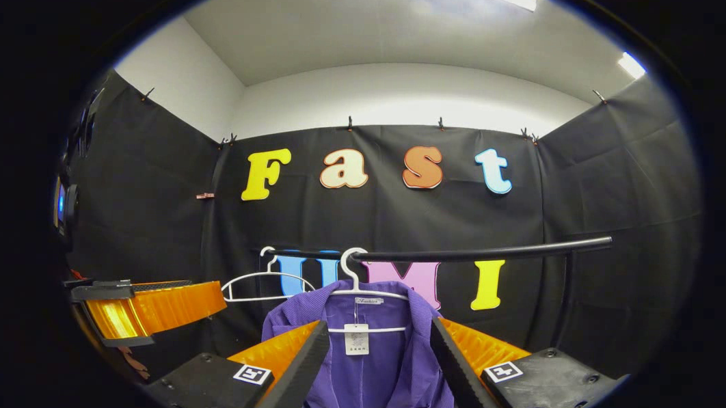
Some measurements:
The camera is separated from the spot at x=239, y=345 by 81.0 cm.
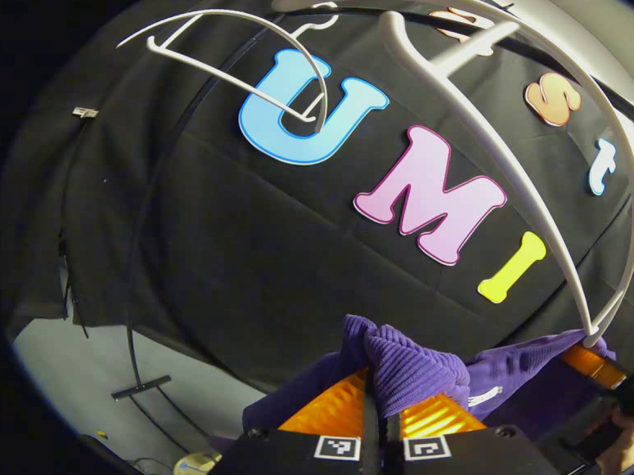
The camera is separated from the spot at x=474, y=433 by 5.0 cm.
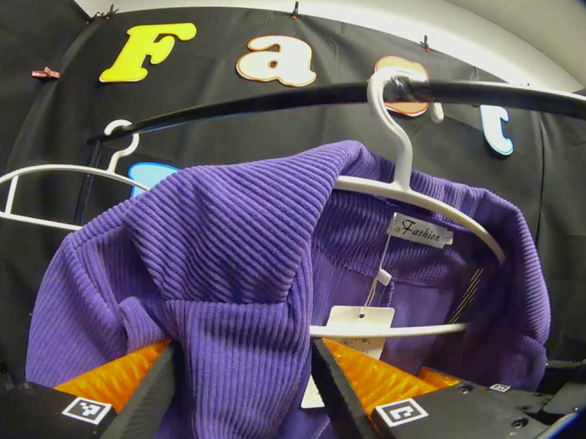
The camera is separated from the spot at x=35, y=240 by 59.2 cm.
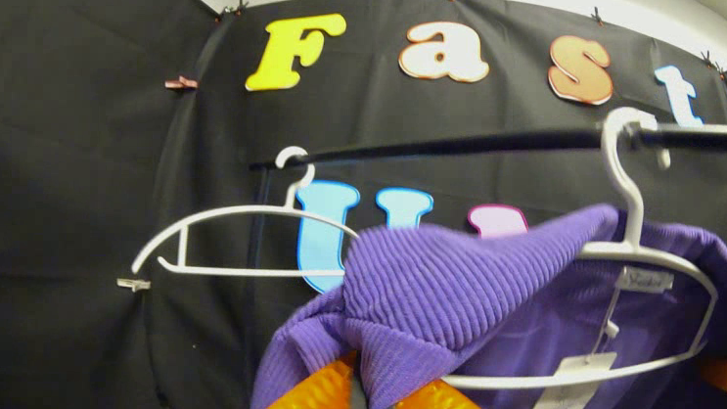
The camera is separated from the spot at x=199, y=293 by 78.8 cm.
